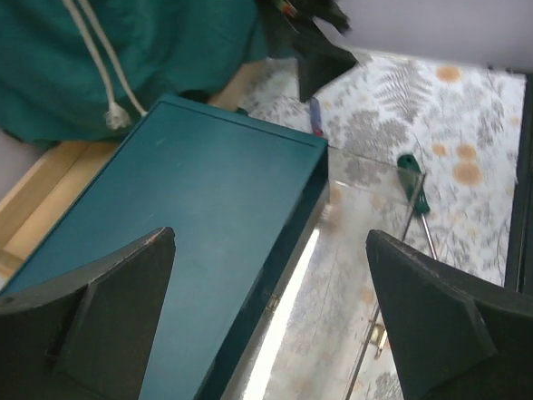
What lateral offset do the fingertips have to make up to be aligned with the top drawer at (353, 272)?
107 millimetres to the right.
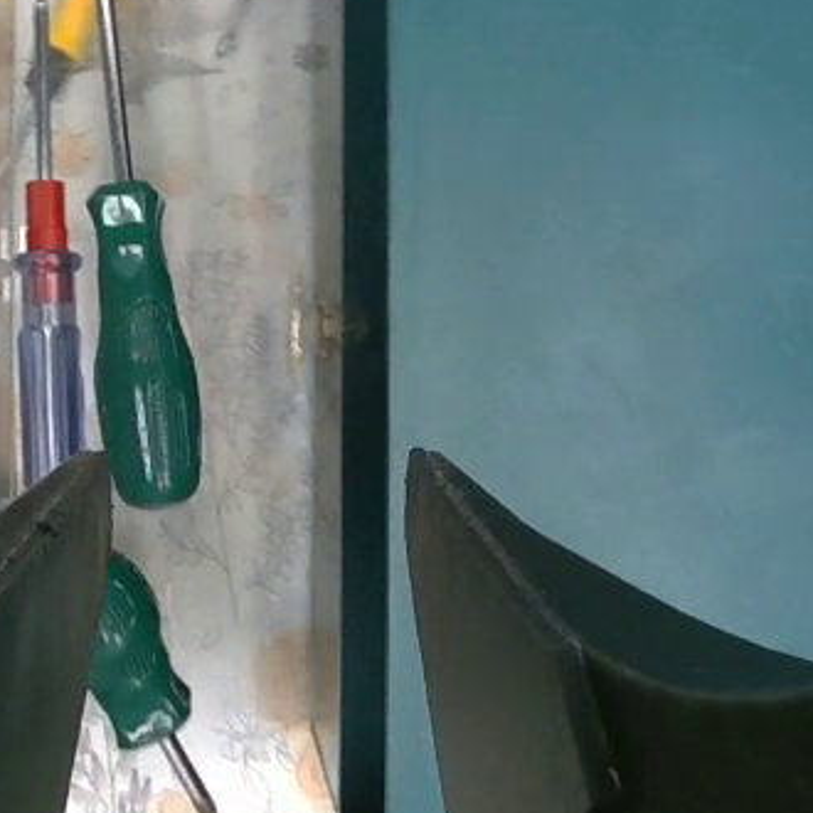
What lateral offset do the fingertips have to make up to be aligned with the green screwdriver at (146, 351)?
35 millimetres to the left.
